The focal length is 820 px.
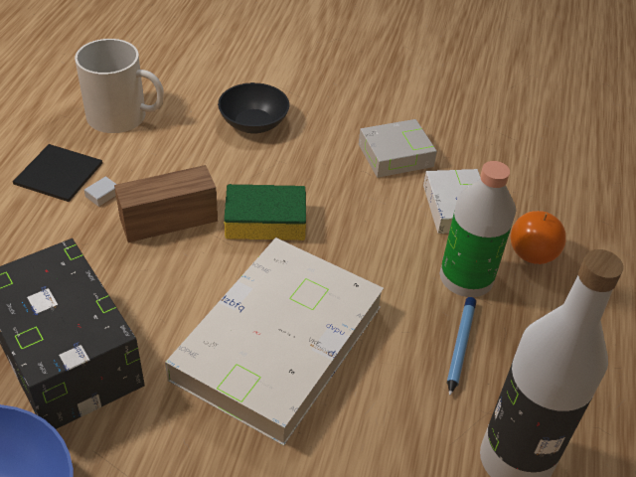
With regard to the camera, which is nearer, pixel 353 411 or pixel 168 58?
pixel 353 411

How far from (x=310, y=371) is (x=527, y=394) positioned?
0.242 m

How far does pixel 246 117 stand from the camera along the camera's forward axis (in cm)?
121.9

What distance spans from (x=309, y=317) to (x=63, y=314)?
0.264 m

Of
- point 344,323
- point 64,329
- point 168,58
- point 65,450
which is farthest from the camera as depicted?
point 168,58

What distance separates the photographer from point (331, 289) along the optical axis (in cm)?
95.5

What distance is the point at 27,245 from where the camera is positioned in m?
1.025

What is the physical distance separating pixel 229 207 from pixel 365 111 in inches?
12.53

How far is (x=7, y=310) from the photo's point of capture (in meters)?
0.847

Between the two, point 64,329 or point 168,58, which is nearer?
point 64,329

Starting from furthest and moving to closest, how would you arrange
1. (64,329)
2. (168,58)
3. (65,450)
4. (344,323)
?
1. (168,58)
2. (344,323)
3. (64,329)
4. (65,450)

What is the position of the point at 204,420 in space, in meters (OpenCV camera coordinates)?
(-0.120, 0.192, 0.867)

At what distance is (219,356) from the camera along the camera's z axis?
88.2 cm

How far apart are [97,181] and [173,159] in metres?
0.113

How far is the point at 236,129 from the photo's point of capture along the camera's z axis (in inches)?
47.42

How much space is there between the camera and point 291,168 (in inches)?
45.34

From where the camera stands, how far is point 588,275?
2.090 feet

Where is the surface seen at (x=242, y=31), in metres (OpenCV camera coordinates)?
(-0.126, -0.348, 1.386)

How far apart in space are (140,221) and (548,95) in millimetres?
679

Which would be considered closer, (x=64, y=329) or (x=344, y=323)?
(x=64, y=329)

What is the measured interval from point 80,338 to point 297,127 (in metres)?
0.513

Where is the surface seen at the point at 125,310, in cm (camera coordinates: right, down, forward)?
(-22.5, 8.4, 96.3)

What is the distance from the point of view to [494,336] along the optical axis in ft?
3.166
